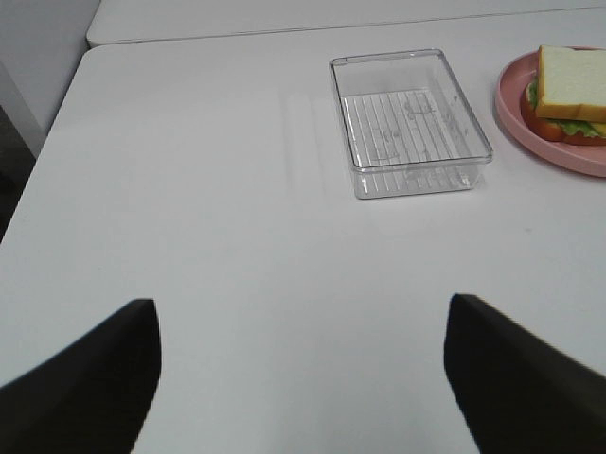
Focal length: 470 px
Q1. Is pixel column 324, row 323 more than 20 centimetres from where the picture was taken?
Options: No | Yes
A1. Yes

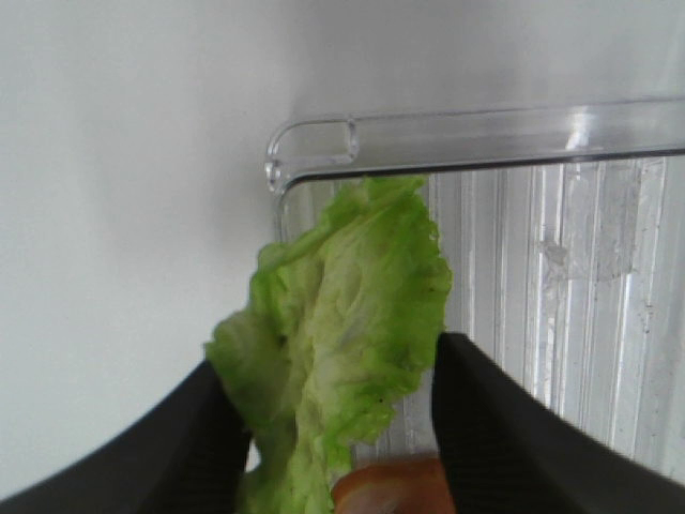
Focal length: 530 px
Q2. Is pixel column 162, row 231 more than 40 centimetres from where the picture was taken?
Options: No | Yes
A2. No

